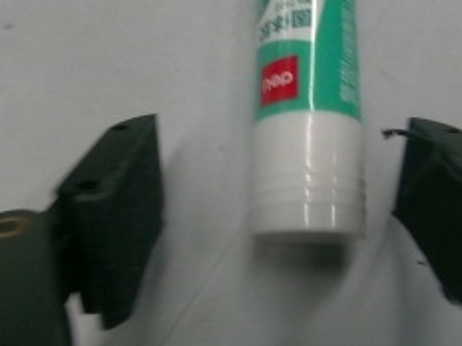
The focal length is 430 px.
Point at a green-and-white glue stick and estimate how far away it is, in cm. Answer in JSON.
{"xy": [307, 134], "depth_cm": 8.9}
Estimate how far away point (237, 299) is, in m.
0.106
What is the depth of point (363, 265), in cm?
10.9
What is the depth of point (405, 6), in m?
0.128
